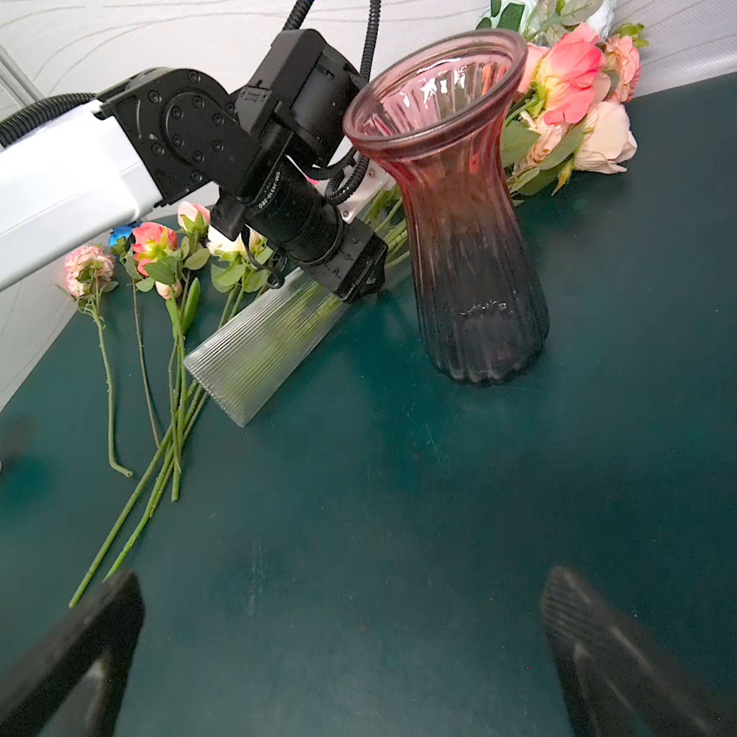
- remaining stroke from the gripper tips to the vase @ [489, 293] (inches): 8.6
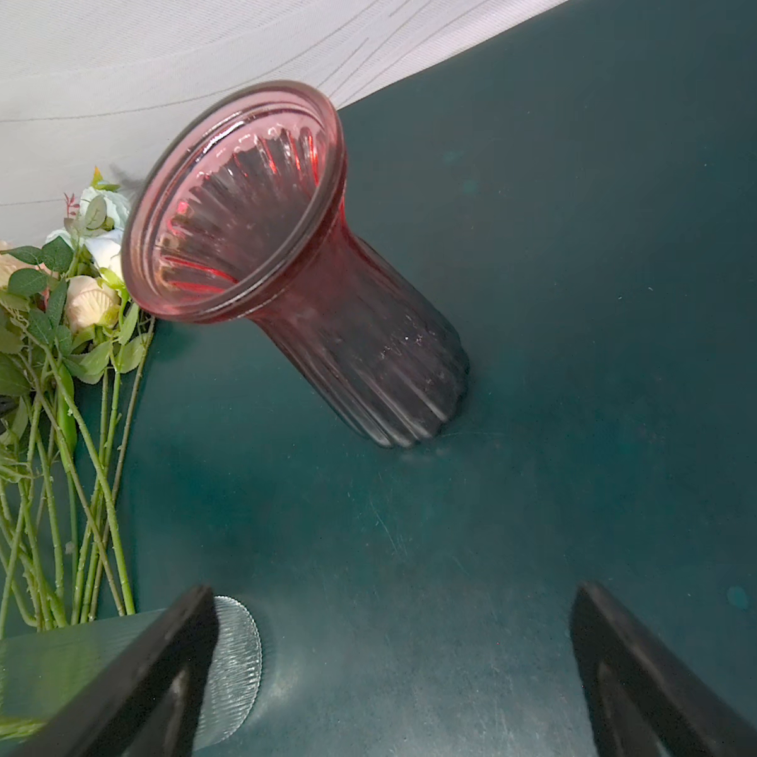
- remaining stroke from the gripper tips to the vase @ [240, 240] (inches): 5.7
